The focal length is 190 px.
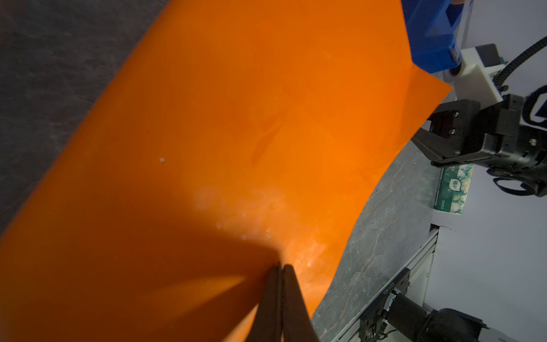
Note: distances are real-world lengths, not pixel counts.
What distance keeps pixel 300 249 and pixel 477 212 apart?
66.9 cm

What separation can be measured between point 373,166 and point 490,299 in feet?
2.464

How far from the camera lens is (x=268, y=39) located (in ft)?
0.202

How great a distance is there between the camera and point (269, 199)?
8.0 centimetres

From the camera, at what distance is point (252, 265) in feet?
0.266

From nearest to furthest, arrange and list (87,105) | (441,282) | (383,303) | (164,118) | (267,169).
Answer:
1. (164,118)
2. (267,169)
3. (87,105)
4. (383,303)
5. (441,282)

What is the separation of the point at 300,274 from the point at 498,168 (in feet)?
0.988

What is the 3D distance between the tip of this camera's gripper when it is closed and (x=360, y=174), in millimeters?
73

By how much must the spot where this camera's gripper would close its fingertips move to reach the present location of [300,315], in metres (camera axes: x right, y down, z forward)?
(0.009, -0.005, -0.030)

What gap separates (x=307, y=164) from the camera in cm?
8.7

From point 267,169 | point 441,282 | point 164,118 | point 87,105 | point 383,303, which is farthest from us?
point 441,282

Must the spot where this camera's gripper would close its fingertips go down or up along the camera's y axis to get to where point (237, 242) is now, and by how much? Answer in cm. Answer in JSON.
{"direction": "up", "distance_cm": 2.4}

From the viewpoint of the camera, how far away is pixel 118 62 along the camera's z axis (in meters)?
0.102

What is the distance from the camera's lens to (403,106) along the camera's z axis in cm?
12.2

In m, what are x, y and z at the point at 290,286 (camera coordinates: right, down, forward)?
(0.005, 0.044, 0.076)

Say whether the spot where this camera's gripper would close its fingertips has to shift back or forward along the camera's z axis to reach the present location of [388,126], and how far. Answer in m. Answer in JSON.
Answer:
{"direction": "forward", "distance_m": 0.026}

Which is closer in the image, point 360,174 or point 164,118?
point 164,118

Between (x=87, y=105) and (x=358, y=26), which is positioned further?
(x=87, y=105)

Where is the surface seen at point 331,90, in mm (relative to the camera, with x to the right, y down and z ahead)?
(24, -32, 84)

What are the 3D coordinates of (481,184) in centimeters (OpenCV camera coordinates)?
(52.5, 4.0, 49.3)

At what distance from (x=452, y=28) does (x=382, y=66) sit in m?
0.217

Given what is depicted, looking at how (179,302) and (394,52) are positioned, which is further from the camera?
(394,52)

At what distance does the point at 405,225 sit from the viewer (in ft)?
1.344

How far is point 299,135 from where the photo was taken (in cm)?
7.9

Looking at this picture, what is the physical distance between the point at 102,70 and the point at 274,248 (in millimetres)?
121

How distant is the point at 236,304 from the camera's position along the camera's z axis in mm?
80

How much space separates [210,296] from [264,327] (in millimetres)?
25
